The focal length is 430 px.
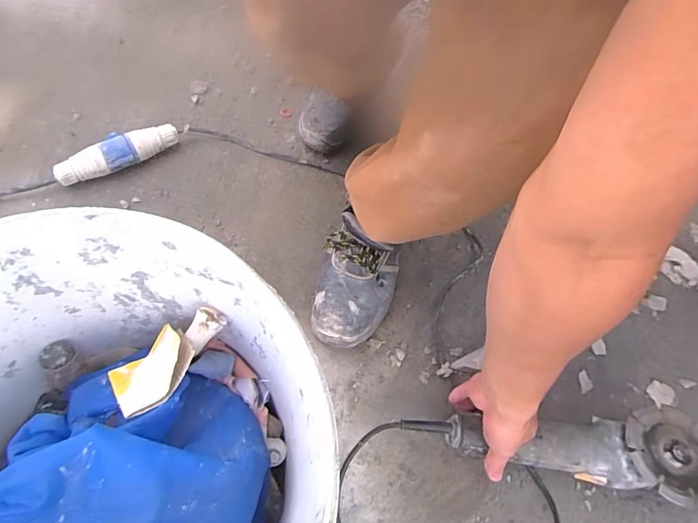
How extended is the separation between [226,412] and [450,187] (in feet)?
0.904

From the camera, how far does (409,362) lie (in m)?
0.608

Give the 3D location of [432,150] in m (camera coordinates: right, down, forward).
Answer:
(0.067, -0.091, 0.357)

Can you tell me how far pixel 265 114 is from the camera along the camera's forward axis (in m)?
0.783

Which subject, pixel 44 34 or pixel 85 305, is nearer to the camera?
pixel 85 305

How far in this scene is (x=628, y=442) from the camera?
524mm

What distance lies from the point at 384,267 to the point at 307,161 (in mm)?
262

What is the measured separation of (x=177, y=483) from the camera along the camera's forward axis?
270 millimetres

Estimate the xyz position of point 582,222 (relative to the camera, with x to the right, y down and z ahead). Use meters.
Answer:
(0.126, -0.022, 0.247)

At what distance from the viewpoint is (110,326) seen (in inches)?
15.56

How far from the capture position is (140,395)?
1.036 ft

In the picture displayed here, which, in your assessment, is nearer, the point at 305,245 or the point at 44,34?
the point at 305,245

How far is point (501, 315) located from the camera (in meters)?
0.358

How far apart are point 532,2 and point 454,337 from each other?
0.456 metres

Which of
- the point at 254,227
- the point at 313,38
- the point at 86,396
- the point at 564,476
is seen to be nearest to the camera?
the point at 86,396

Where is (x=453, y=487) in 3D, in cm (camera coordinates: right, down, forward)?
(12.7, 28.0, 54.2)

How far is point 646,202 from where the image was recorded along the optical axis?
22.0 cm

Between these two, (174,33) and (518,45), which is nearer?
(518,45)

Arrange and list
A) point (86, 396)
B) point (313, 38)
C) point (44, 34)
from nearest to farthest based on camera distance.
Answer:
point (86, 396), point (313, 38), point (44, 34)

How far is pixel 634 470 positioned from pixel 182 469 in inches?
19.60

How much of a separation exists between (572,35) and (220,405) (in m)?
0.371

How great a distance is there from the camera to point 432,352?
61.9 cm

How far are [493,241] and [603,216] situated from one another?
480 millimetres
